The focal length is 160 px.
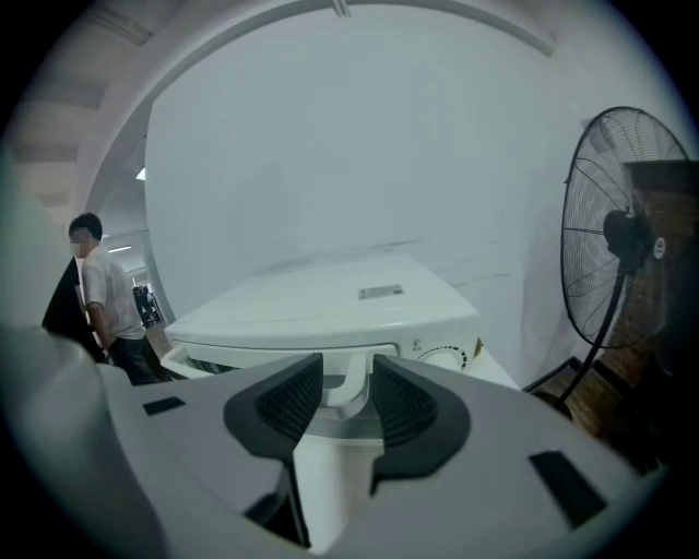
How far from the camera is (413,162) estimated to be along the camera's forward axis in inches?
14.06

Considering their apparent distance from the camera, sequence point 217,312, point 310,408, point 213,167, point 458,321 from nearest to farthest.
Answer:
point 310,408 < point 458,321 < point 217,312 < point 213,167

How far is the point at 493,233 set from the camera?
394 millimetres

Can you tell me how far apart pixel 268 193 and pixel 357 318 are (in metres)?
0.436

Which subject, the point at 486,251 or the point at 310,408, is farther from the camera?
the point at 486,251

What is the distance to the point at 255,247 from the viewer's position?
44.1 cm

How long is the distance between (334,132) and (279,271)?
1.344 ft

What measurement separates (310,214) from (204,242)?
0.393m

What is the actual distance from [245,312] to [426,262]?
430 millimetres

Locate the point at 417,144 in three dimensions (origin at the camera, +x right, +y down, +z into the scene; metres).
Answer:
(0.174, -0.343, 0.342)

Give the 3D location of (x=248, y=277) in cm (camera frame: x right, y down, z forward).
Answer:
(-32.1, 0.3, 47.0)

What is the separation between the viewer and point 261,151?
36.1cm

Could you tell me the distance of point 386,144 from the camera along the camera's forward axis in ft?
1.143

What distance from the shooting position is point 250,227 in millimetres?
426

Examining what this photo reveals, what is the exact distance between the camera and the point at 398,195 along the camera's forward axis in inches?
15.17

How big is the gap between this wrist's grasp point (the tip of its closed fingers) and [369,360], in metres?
0.040

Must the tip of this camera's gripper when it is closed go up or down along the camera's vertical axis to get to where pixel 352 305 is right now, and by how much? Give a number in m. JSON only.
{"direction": "up", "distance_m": 0.026}

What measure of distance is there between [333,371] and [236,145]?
617mm

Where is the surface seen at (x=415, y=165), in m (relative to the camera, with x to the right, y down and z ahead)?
(0.167, -0.286, 0.359)

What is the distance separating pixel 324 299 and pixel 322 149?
40.2 centimetres

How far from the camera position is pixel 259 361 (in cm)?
14.5

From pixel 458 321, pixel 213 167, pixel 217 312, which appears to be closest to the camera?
pixel 458 321

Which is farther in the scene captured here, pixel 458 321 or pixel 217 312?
pixel 217 312

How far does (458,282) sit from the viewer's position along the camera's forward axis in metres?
0.443

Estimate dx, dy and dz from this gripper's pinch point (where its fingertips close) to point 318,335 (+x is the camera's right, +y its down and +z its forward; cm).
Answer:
(-1.9, -0.5, 2.3)

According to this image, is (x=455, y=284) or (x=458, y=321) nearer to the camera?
(x=458, y=321)

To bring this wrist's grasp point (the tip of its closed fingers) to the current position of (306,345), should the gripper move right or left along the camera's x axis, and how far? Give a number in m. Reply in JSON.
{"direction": "left", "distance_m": 0.031}
